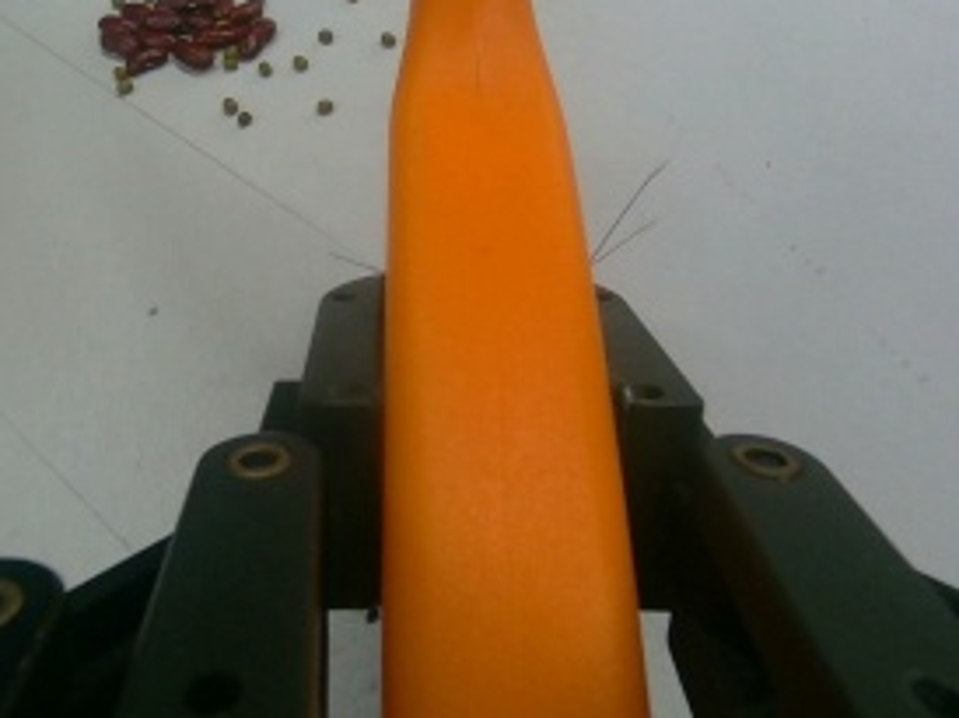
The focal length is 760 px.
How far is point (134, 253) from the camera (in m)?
0.22
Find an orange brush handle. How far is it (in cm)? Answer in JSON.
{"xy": [509, 586], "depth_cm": 6.7}
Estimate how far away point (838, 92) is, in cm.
23.3
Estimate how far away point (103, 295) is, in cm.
20.9
